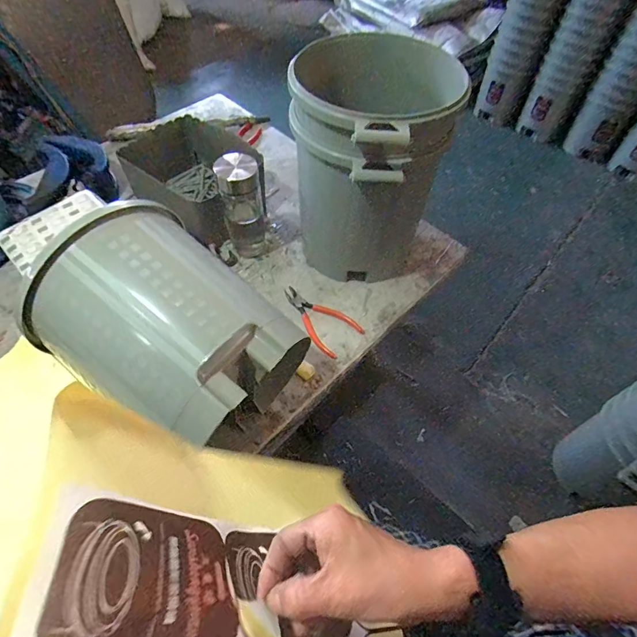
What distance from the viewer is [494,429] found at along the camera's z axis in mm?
1236

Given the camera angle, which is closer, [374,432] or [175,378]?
[175,378]

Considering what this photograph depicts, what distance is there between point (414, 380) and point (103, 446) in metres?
1.167

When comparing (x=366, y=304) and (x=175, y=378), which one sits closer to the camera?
(x=175, y=378)

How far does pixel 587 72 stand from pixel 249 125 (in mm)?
1804

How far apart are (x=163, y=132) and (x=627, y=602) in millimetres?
937

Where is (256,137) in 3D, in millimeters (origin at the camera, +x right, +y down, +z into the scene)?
(-154, -451, 1003)

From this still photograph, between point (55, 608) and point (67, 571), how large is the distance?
0.015 metres

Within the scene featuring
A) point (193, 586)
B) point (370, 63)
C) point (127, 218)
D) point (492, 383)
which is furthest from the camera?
point (492, 383)

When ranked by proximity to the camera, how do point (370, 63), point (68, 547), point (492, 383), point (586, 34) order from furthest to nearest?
point (586, 34) → point (492, 383) → point (370, 63) → point (68, 547)

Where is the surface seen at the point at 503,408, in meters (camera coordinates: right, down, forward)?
(0.573, 0.279, 1.247)

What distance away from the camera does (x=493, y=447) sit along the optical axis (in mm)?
1225

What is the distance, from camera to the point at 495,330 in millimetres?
1365

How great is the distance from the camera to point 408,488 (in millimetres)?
1090

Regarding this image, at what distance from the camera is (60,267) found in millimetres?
424

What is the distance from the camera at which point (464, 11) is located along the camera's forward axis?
6.725 ft

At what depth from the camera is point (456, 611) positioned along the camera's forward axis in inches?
9.62

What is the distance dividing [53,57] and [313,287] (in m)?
1.458

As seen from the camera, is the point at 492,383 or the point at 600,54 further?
the point at 600,54

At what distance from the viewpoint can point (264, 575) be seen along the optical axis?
26.1 centimetres

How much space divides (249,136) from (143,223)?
0.647 m

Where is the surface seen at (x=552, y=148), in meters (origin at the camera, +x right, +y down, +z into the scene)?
(1.215, -0.886, 2.096)

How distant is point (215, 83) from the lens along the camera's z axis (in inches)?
94.93
